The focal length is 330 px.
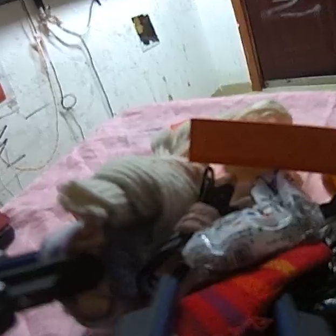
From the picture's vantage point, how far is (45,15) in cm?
124.1

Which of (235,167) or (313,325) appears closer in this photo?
(313,325)

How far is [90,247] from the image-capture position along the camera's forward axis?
0.146 m

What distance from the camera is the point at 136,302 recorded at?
15.4cm

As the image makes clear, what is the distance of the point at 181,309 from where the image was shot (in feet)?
0.380

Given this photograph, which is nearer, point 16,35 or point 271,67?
point 16,35

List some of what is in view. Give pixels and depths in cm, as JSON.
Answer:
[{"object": "red striped knit", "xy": [243, 302], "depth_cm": 10.2}, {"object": "silvery wrapper", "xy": [253, 225], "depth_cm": 12.5}]

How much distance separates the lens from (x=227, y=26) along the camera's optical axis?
2.482 meters

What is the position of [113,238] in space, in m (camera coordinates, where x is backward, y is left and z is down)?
(-0.150, 0.026, 0.032)

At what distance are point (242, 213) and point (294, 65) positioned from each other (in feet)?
8.771

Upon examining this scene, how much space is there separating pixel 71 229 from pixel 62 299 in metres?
0.032

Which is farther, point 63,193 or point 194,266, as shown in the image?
point 63,193

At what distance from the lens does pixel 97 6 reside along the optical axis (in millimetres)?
1522

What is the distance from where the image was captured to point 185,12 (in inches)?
91.52

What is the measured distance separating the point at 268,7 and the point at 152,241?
2.628 meters

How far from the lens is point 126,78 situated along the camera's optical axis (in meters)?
1.724

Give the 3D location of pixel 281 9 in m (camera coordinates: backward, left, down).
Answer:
(-2.286, -0.820, -1.263)

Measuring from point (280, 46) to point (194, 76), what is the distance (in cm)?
74.1
